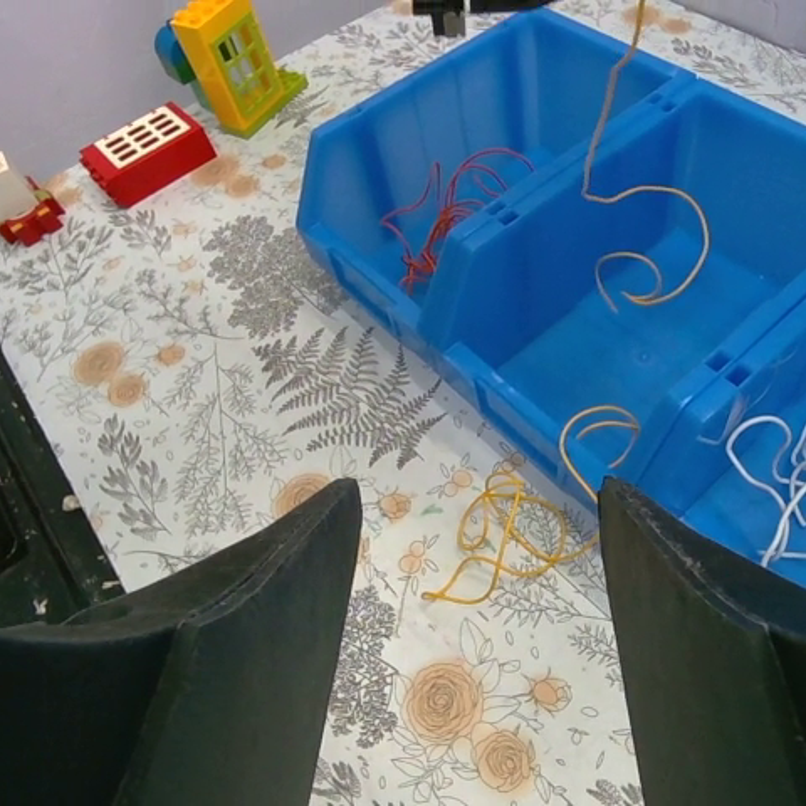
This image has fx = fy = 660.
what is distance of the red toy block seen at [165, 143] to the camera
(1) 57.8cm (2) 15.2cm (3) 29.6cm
1

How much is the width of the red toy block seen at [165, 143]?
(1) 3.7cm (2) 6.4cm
2

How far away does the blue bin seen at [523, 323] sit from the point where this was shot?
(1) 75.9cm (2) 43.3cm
2

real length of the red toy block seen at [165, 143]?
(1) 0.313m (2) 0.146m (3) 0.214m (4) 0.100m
4

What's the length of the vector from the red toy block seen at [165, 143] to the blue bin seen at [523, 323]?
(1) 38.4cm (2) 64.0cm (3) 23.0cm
1

